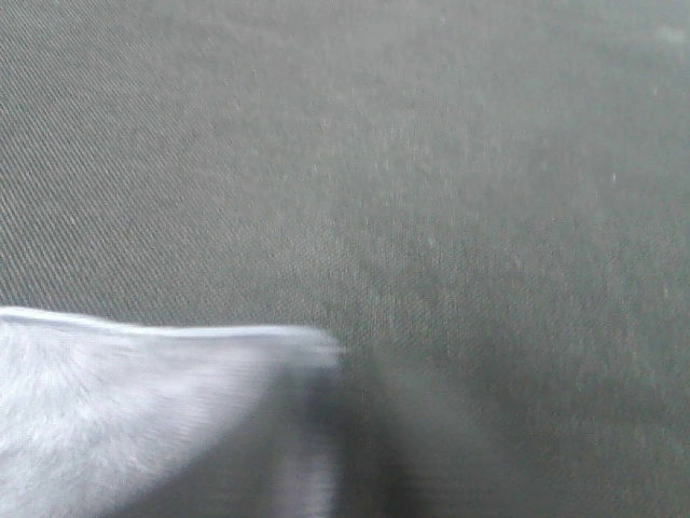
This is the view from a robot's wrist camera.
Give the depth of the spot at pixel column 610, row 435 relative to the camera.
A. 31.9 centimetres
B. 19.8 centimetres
B. 19.8 centimetres
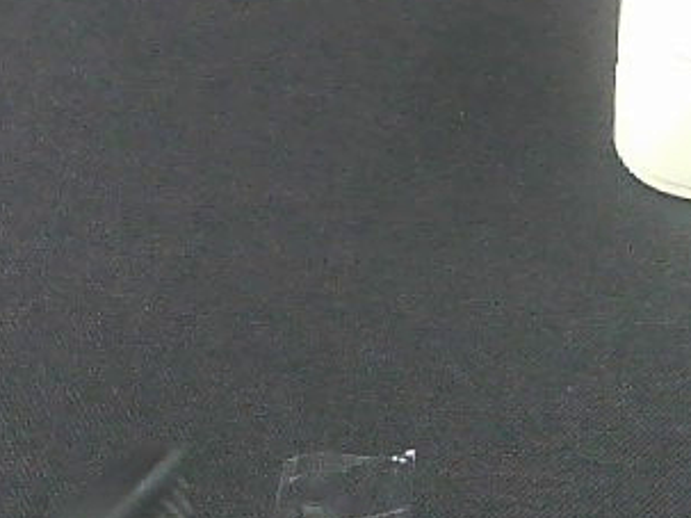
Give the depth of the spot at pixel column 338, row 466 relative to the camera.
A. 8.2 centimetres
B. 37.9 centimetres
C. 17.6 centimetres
B. 37.9 centimetres
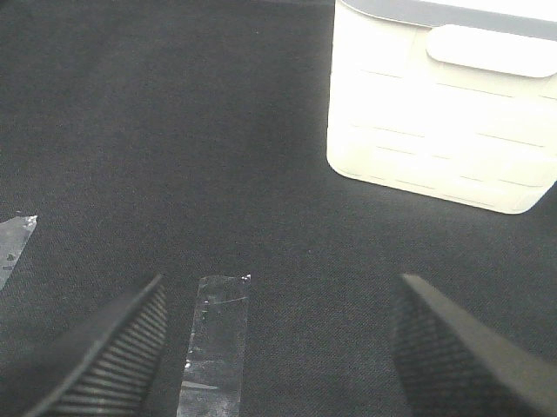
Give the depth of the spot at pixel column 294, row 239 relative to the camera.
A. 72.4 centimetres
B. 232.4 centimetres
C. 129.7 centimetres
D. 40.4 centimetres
D. 40.4 centimetres
